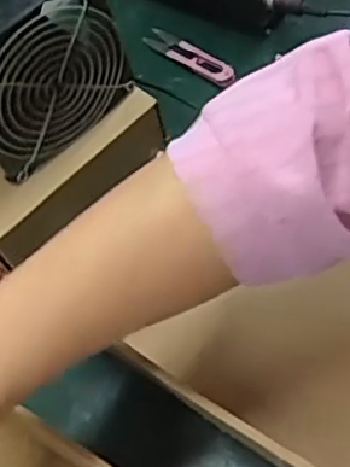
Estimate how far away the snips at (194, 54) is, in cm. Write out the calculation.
Opposite edges: (147, 36), (232, 83)
Actual span ≈ 8.8 cm
Span in pixels = sqrt((232 - 147)^2 + (83 - 36)^2) = 97 px
Focal length ≈ 690 px
Distance = focal length * actual span / span in pixels = 690 * 8.8 / 97 = 62.6 cm
